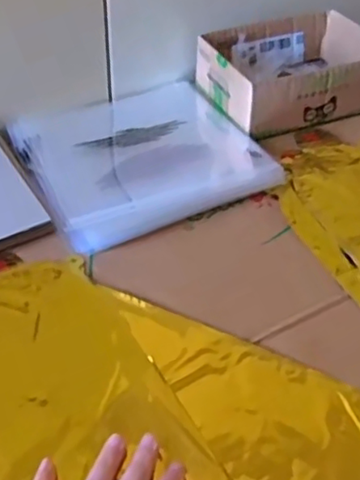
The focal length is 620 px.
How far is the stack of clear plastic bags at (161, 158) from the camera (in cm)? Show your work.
Opposite edges: (53, 221), (259, 145)
Real size ~ 22.4 cm
Size in the image = sqrt((259 - 53)**2 + (221 - 145)**2) = 220 px
Depth = focal length * real size / size in the image = 620 * 22.4 / 220 = 63.1 cm
